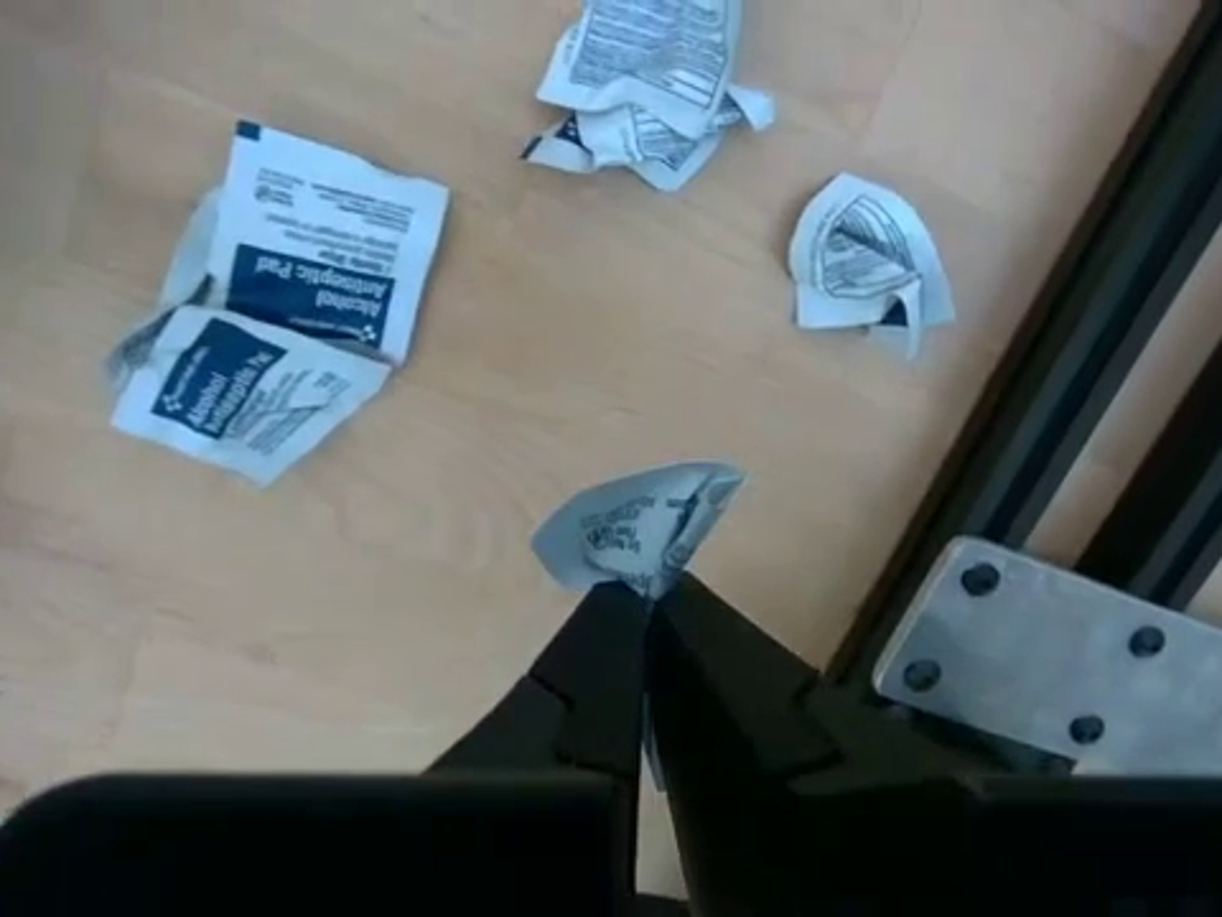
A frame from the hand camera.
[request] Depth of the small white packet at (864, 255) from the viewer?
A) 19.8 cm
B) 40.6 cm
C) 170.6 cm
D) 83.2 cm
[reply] A
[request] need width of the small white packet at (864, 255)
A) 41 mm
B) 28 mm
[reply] A
